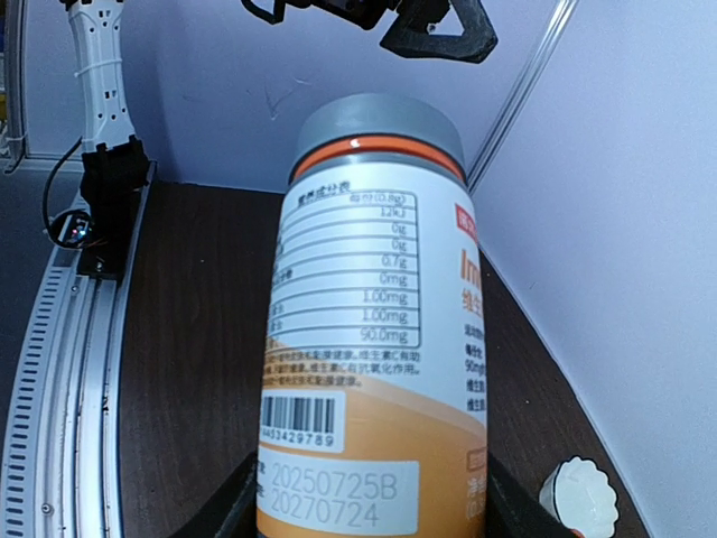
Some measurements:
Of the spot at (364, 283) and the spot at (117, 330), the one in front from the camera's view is the spot at (364, 283).
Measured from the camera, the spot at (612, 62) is 56.3cm away.
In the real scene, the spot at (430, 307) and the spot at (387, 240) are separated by 1.5cm, point to point.
